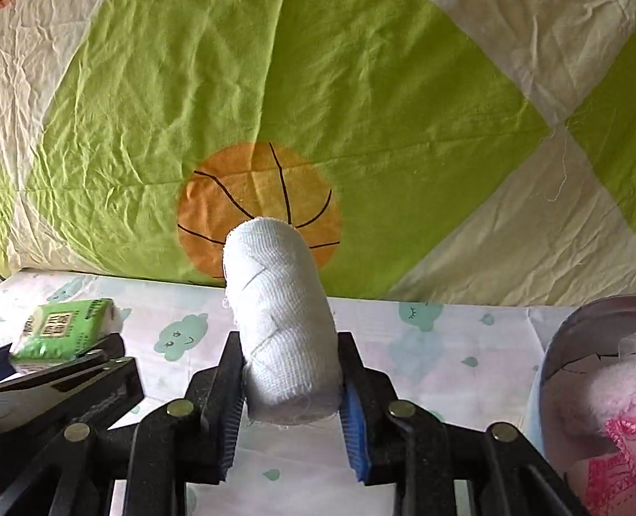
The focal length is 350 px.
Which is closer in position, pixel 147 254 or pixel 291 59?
pixel 291 59

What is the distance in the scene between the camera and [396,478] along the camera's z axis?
0.07 meters

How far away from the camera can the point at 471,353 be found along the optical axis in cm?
25.0

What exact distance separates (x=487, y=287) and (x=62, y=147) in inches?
17.76

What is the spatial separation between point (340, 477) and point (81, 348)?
0.16 m

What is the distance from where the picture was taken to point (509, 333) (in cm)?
26.2

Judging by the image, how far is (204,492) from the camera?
0.15 metres

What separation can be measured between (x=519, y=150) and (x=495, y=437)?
236 millimetres

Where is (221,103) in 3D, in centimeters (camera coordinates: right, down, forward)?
(-7.2, -11.8, 23.8)

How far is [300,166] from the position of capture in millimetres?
256

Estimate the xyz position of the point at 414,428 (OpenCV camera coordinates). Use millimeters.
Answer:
(22, 38, 69)

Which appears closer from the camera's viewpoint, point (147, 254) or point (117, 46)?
point (117, 46)

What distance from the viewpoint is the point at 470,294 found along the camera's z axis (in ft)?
1.02

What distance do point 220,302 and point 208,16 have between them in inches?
10.23

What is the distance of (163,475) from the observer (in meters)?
0.05

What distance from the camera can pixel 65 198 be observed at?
307 mm

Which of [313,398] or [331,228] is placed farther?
[331,228]

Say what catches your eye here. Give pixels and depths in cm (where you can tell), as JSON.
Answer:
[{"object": "round metal tin", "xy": [584, 322]}, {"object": "white bandage roll", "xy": [281, 309], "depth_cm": 10.5}]
